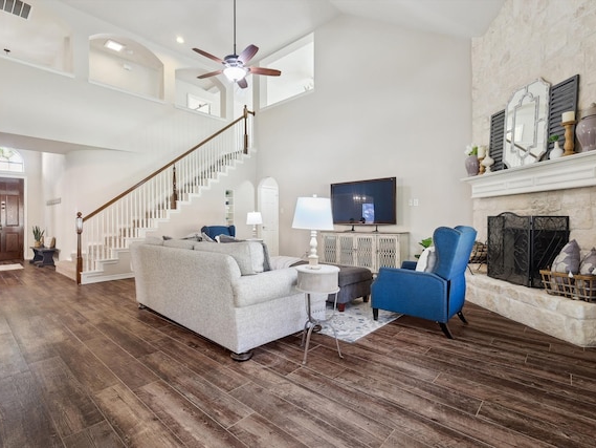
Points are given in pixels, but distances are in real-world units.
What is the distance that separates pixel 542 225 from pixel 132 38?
8.18 m

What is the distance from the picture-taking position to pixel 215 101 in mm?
9841

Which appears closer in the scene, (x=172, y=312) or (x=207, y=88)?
(x=172, y=312)

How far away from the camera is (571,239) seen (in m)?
3.08

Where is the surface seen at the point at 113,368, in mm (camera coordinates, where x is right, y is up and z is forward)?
(-1359, -1064, 2161)

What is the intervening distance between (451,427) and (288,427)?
0.85m

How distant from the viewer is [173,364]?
2241 mm

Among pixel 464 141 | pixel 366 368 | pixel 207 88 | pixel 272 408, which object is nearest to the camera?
pixel 272 408

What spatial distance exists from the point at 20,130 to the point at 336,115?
577 cm

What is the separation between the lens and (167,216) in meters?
6.19

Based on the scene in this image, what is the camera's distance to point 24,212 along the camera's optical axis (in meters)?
8.11

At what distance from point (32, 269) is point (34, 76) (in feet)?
13.3

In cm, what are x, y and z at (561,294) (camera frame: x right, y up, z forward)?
(247, -66, 290)

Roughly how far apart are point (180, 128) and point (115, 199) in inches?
114

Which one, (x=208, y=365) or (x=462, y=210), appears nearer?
(x=208, y=365)

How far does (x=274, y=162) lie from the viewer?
7629mm

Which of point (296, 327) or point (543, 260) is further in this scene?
point (543, 260)

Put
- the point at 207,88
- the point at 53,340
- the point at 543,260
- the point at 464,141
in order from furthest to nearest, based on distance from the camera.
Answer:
1. the point at 207,88
2. the point at 464,141
3. the point at 543,260
4. the point at 53,340

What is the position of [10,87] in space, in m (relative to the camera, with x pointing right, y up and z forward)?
(-4.86, 2.30, 4.91)

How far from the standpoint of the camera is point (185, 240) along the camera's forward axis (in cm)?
315

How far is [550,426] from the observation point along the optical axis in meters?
1.61

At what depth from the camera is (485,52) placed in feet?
13.8

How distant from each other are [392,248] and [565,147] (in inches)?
102
